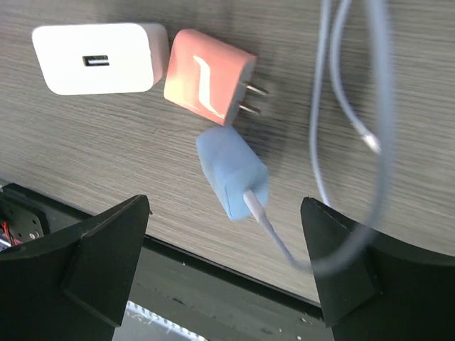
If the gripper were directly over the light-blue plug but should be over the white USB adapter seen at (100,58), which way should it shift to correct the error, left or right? Left.
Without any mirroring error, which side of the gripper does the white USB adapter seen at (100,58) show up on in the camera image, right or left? Left.
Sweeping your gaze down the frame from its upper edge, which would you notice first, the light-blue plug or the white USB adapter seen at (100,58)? The white USB adapter.
